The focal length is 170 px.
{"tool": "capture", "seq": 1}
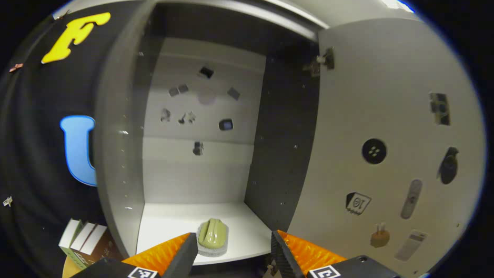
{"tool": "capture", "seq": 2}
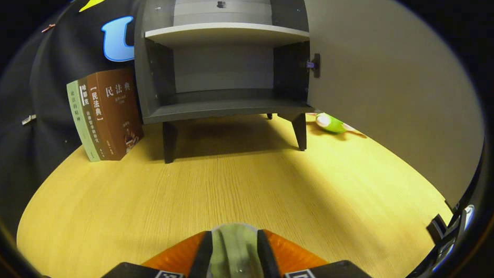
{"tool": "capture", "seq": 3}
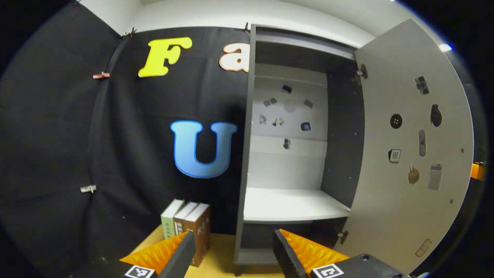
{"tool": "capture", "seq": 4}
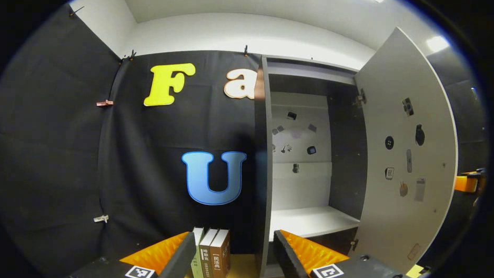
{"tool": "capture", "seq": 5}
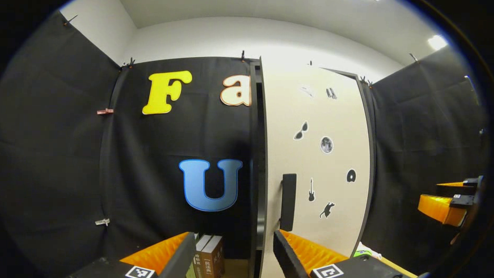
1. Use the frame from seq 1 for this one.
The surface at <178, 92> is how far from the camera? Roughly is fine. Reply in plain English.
I'd say 47 centimetres.
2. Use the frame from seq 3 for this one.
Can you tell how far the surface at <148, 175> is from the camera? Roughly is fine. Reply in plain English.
Close to 71 centimetres.
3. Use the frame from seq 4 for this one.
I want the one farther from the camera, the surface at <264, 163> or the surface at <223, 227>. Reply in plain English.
The surface at <223, 227>, it's more distant.
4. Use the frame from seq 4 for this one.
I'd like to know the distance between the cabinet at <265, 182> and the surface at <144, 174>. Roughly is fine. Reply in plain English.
About 62 centimetres apart.
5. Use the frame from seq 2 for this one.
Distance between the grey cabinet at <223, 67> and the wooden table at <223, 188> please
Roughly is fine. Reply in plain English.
Looks like 44 centimetres.
